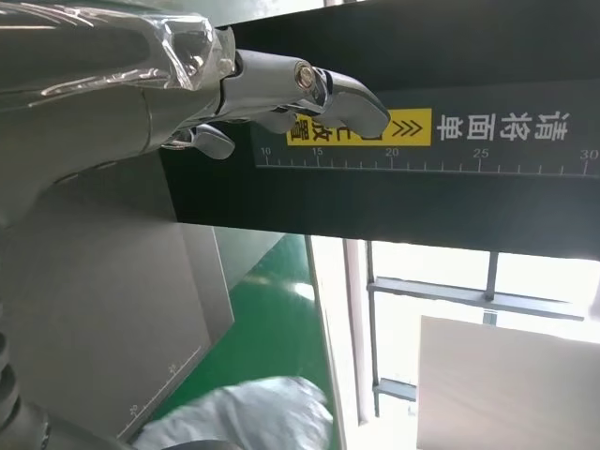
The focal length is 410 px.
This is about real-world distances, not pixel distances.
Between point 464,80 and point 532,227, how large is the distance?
9.3cm

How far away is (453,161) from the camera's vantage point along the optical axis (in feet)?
0.790

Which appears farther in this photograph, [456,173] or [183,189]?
[183,189]

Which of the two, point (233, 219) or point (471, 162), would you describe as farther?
point (233, 219)

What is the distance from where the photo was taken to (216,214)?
13.16 inches

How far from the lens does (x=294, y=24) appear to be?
24.8 cm

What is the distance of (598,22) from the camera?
187mm

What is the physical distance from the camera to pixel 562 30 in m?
0.194

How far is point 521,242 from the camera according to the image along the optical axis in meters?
0.244

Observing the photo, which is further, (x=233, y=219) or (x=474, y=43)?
(x=233, y=219)

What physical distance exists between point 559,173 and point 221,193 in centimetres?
22.6

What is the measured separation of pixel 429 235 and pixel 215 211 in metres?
0.170

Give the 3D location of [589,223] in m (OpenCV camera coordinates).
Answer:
(0.156, -0.001, 0.224)

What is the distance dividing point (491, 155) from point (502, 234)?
5.0 centimetres

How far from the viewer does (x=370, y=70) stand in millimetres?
239

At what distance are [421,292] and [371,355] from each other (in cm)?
78.4

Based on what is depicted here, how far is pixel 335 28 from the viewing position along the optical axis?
0.782ft

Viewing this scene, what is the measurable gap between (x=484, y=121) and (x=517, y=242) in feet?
0.249

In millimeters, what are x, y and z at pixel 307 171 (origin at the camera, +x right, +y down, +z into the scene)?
(4, -38, 284)

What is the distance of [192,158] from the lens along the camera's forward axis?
1.054ft

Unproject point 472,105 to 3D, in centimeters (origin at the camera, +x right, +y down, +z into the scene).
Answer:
(9.3, -6.5, 22.4)
